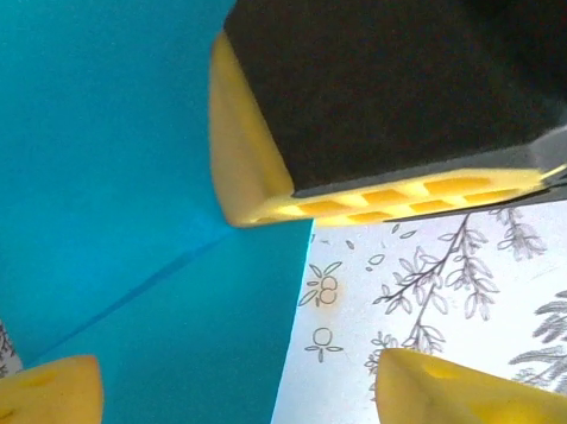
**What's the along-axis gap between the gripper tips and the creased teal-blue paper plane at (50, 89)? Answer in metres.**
0.057

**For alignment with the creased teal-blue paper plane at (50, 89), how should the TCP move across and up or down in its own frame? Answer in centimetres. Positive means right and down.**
-5.1, -4.6

